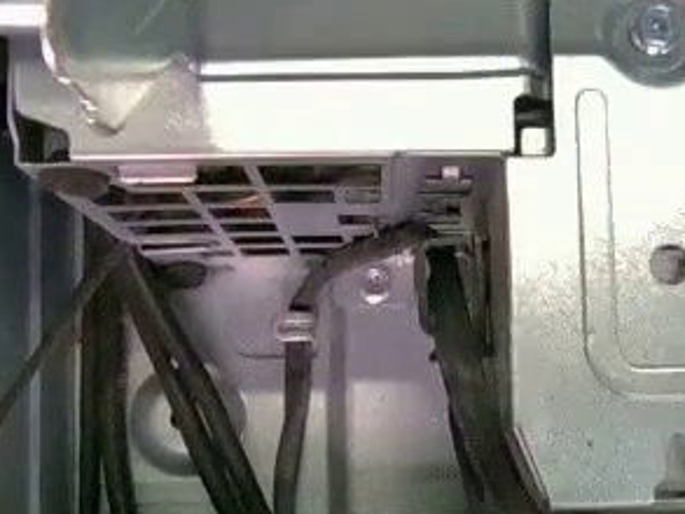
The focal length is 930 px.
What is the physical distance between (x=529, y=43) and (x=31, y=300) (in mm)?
126

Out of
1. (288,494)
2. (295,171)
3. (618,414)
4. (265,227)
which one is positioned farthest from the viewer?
(288,494)

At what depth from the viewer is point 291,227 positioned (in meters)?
0.195

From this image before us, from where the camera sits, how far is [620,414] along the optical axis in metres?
0.131

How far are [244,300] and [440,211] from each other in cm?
8.0

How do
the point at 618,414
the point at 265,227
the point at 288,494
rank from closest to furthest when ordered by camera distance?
the point at 618,414
the point at 265,227
the point at 288,494

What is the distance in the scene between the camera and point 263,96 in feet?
0.471

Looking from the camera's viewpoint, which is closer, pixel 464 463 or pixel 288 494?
pixel 464 463

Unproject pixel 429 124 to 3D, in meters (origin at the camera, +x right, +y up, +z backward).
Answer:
(0.013, 0.020, -0.142)

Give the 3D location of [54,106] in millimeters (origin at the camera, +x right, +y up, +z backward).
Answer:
(-42, 22, -145)

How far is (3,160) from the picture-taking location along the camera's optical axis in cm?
20.2

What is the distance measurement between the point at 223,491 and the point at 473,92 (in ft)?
0.401

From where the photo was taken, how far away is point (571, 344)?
5.24 inches

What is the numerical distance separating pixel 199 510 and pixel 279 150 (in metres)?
0.118

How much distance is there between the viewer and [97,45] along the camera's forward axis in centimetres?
9.5

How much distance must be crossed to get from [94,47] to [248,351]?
14.8cm

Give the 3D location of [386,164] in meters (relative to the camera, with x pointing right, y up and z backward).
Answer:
(0.007, 0.014, -0.148)

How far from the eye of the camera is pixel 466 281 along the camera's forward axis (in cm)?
15.6

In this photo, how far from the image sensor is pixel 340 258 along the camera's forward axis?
213 mm

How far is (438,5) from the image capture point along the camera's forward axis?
0.144 m

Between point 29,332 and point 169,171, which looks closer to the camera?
point 169,171

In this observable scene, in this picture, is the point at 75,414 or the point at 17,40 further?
the point at 75,414

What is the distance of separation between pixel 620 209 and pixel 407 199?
4.4 cm
